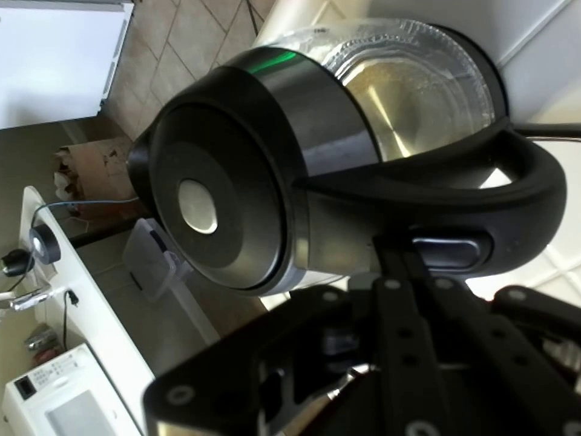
Tell me how far into the scene the oval dark button near 448,253 sits, measured from the camera. Use a full sentence. Answer: From the look of it, the oval dark button near 448,253 is 16.8 centimeters from the camera.
Tell me how far into the scene the spot at 148,361 sits, measured from the camera. Use a full sentence. Answer: Measured from the camera, the spot at 148,361 is 235.5 centimeters away.
How far does the camera sit from the handle near 515,232? Use a full sentence. Answer: The range from the camera to the handle near 515,232 is 17.1 centimeters.
